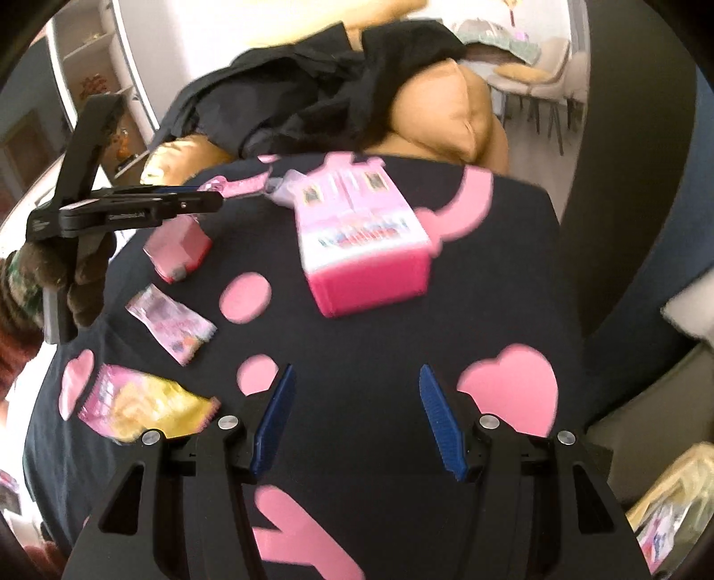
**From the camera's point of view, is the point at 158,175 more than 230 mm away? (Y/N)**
Y

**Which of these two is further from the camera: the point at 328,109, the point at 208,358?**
point at 328,109

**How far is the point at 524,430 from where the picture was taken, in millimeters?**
118

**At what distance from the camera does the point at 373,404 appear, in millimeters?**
142

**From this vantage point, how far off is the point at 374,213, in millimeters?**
166

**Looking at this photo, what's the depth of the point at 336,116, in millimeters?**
399

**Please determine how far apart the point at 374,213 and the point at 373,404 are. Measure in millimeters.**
113

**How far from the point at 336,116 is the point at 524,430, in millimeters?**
495

